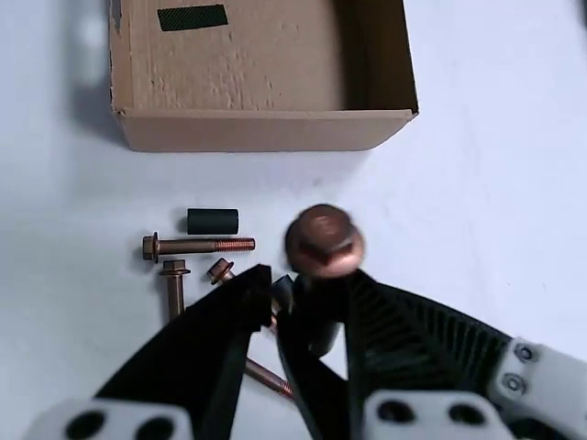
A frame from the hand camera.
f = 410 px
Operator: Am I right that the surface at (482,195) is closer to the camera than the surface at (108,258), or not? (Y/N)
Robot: N
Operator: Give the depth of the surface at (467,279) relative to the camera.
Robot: 334 mm
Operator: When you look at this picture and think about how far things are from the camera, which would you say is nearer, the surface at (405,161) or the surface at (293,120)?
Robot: The surface at (293,120)
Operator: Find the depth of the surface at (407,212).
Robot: 332 mm
